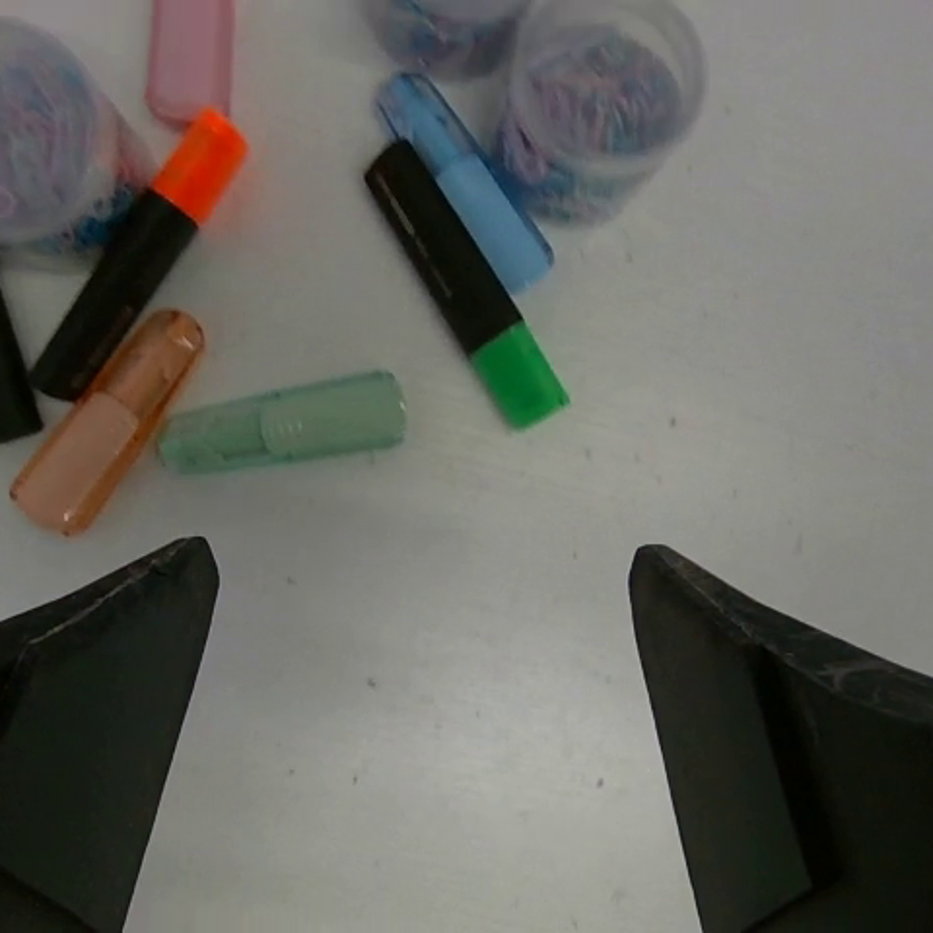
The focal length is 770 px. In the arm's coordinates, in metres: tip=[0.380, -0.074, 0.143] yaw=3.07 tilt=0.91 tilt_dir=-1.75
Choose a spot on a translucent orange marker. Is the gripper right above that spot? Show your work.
Translucent orange marker: pixel (107, 422)
Going straight down, the gripper lands at: (385, 527)
Error right in the picture ≈ -0.093 m
Error up in the picture ≈ 0.034 m
Picture right, in the arm's axes = (cos(yaw), sin(yaw)) = (cos(3.07), sin(3.07)) = (-0.997, 0.072)
Picture up, in the arm's axes = (-sin(yaw), cos(yaw)) = (-0.072, -0.997)
Move = error right × picture right + error up × picture up = -0.093 × (-0.997, 0.072) + 0.034 × (-0.072, -0.997) = (0.090, -0.041) m
Goal = tip + move = (0.380, -0.074) + (0.090, -0.041) = (0.470, -0.115) m
Distance to move = √(0.090² + (-0.041)²) = 0.099 m
Lined up (within 0.02 m)? 0.099 ≥ 0.02, so no
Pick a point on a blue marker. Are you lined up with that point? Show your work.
Blue marker: pixel (465, 175)
Going straight down, the gripper lands at: (385, 527)
Error right in the picture ≈ 0.024 m
Error up in the picture ≈ 0.120 m
Picture right, in the arm's axes = (cos(yaw), sin(yaw)) = (cos(3.07), sin(3.07)) = (-0.997, 0.072)
Picture up, in the arm's axes = (-sin(yaw), cos(yaw)) = (-0.072, -0.997)
Move = error right × picture right + error up × picture up = 0.024 × (-0.997, 0.072) + 0.120 × (-0.072, -0.997) = (-0.033, -0.118) m
Goal = tip + move = (0.380, -0.074) + (-0.033, -0.118) = (0.347, -0.192) m
Distance to move = √((-0.033)² + (-0.118)²) = 0.123 m
Lined up (within 0.02 m)? 0.123 ≥ 0.02, so no
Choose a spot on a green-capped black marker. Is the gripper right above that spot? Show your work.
Green-capped black marker: pixel (465, 282)
Going straight down, the gripper lands at: (385, 527)
Error right in the picture ≈ 0.024 m
Error up in the picture ≈ 0.082 m
Picture right, in the arm's axes = (cos(yaw), sin(yaw)) = (cos(3.07), sin(3.07)) = (-0.997, 0.072)
Picture up, in the arm's axes = (-sin(yaw), cos(yaw)) = (-0.072, -0.997)
Move = error right × picture right + error up × picture up = 0.024 × (-0.997, 0.072) + 0.082 × (-0.072, -0.997) = (-0.030, -0.080) m
Goal = tip + move = (0.380, -0.074) + (-0.030, -0.080) = (0.350, -0.154) m
Distance to move = √((-0.030)² + (-0.080)²) = 0.085 m
Lined up (within 0.02 m)? 0.085 ≥ 0.02, so no
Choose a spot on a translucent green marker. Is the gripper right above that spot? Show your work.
Translucent green marker: pixel (282, 422)
Going straight down, the gripper lands at: (385, 527)
Error right in the picture ≈ -0.036 m
Error up in the picture ≈ 0.036 m
Picture right, in the arm's axes = (cos(yaw), sin(yaw)) = (cos(3.07), sin(3.07)) = (-0.997, 0.072)
Picture up, in the arm's axes = (-sin(yaw), cos(yaw)) = (-0.072, -0.997)
Move = error right × picture right + error up × picture up = -0.036 × (-0.997, 0.072) + 0.036 × (-0.072, -0.997) = (0.033, -0.038) m
Goal = tip + move = (0.380, -0.074) + (0.033, -0.038) = (0.413, -0.112) m
Distance to move = √(0.033² + (-0.038)²) = 0.050 m
Lined up (within 0.02 m)? 0.050 ≥ 0.02, so no
